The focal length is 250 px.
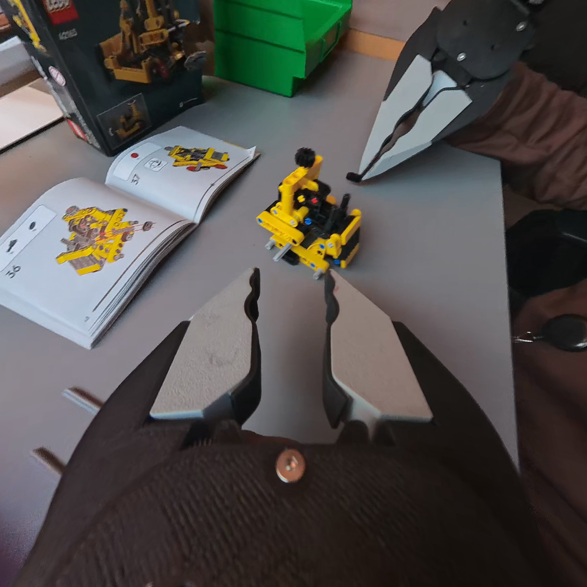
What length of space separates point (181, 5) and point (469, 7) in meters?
0.247

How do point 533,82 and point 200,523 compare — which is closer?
point 200,523

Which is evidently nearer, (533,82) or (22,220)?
(22,220)

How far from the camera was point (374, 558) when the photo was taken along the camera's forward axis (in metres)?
0.039

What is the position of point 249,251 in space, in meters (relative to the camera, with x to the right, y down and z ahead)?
(-0.037, -0.036, 0.209)

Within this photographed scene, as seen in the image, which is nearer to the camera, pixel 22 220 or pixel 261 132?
pixel 22 220

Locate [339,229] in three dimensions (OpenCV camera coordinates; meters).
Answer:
(0.033, -0.046, 0.177)

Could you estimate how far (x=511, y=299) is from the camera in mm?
332

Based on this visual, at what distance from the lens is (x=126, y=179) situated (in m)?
0.223

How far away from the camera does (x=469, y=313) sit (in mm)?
196

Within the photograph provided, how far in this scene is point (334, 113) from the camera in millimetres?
324

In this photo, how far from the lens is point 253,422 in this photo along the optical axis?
0.148 metres

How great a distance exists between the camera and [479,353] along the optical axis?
7.12 inches

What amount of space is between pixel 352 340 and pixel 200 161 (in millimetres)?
240

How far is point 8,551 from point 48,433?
0.157ft

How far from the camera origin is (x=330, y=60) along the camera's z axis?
40.0cm

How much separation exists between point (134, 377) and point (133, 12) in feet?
0.980

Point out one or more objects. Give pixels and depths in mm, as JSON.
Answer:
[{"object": "green bin", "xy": [276, 41], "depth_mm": 285}, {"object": "open instruction booklet", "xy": [111, 228], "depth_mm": 184}, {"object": "grey table", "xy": [429, 254], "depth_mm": 223}, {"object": "dark set box", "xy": [120, 63], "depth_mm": 213}, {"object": "brown sleeve", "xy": [524, 127], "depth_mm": 278}]
